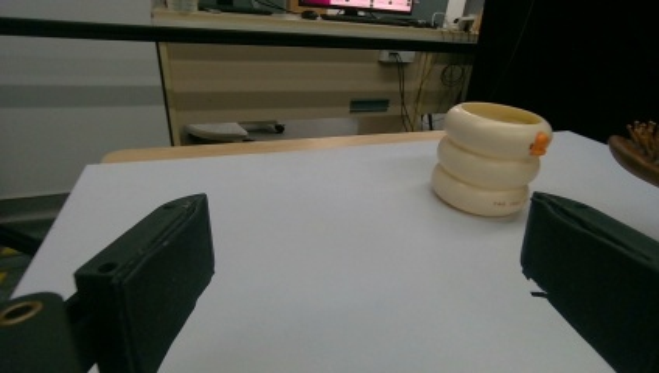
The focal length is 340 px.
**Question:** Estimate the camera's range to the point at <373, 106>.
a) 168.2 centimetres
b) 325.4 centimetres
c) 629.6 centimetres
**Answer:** a

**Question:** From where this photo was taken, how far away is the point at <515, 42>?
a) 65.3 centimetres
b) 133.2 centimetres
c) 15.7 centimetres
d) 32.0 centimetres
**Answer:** b

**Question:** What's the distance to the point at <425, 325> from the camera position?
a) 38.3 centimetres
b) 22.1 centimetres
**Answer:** b

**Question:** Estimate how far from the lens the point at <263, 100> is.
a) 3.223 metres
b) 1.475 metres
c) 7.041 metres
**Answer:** b

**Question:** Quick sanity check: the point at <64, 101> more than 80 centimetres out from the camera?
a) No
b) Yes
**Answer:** b

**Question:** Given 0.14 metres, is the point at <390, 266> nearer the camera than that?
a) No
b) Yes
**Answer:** a

